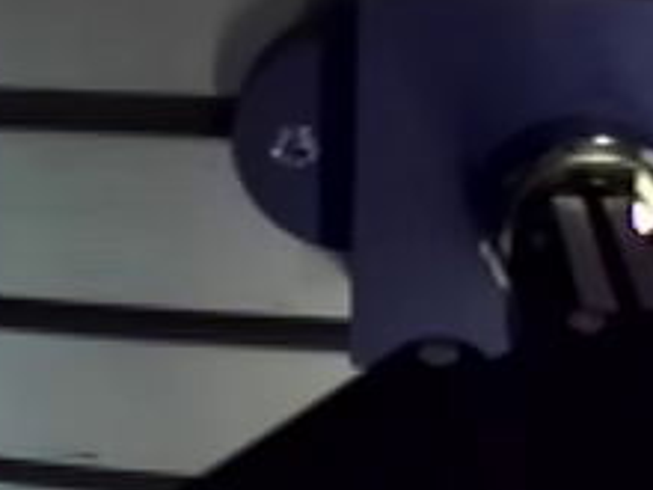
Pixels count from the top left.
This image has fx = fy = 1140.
The bearing at x=586, y=149 lies at roughly 0.175 metres from the camera.
The blue housing at x=577, y=54 has a depth from the camera of 0.172 metres.
The camera is separated from the point at x=75, y=81 by 0.208 metres.
Measured from the camera, the closer of the point at x=458, y=34 and the point at x=191, y=242 is the point at x=458, y=34.
The point at x=191, y=334 and the point at x=651, y=120 differ in depth, and the closer of them is the point at x=651, y=120.
The Euclidean distance from the point at x=458, y=34 to the blue housing at x=577, y=54 measures 0.019 metres.
The distance of the bearing at x=586, y=149 from the point at x=574, y=132 is about 0.004 metres.
The camera sees the point at x=310, y=280 at a depth of 0.230 metres.
